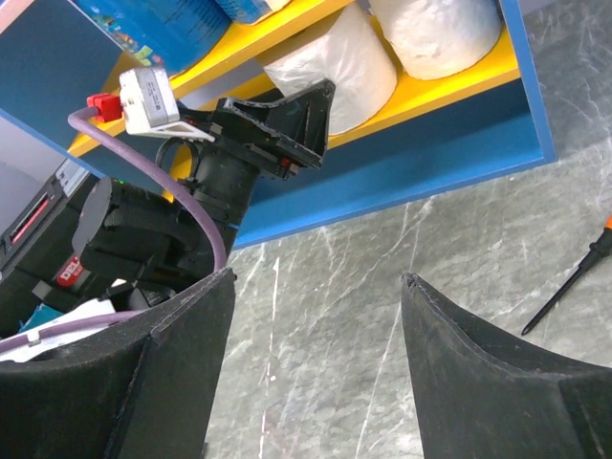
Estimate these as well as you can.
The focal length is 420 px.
Assuming grippers parked at each side edge of the image and the closer one picks things up, will the right gripper pick up the plain white roll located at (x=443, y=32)?
Yes.
Would turning the camera right swing it away from or toward the plain white roll?
Toward.
